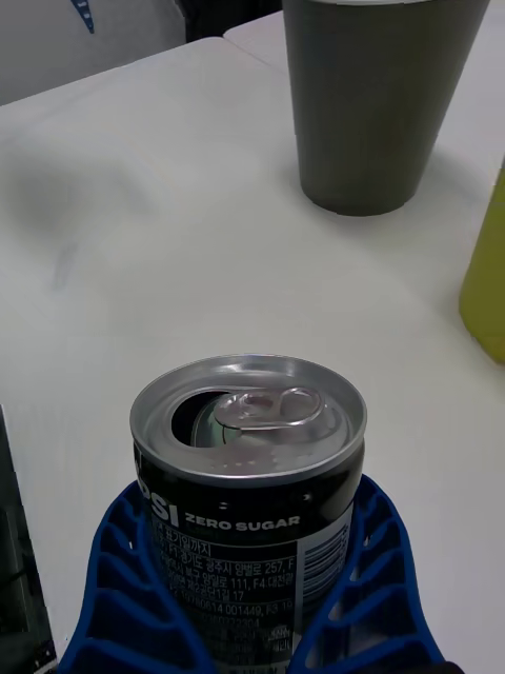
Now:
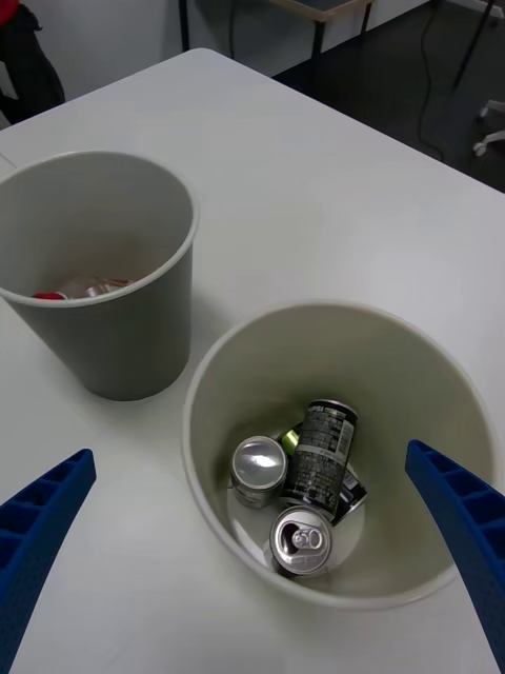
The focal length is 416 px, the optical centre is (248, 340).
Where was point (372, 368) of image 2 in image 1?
out of view
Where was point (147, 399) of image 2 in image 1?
[374, 216]
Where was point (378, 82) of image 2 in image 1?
out of view
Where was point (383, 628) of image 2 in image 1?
out of view
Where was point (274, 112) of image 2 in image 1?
out of view
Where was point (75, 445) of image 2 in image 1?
[303, 241]
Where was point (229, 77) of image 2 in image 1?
out of view
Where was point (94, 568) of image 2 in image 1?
[322, 331]
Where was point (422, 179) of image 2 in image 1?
out of view
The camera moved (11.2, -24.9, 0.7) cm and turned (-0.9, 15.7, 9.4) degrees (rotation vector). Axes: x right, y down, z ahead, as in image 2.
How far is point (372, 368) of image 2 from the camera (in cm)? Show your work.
Match in image 1: out of view, so can't triangulate
Depth: about 36.6 cm
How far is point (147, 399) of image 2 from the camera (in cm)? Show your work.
Match in image 1: (374, 216)
Lens distortion: small
With the camera's turn undone = (374, 216) rotated by (0.9, -15.7, -9.4) degrees = (236, 204)
Parallax in y = 204 - 399 = -195 px
Pixels from centre = 204 - 340 = -136 px
Depth = (focal length * move down - pixels from centre * move ahead) / parallax = (416 * (-24.9) - (-136) * 0.7) / (-195) = (-10358.4 - (-95.2)) / (-195) = -10263.2 / (-195) = 52.6 cm
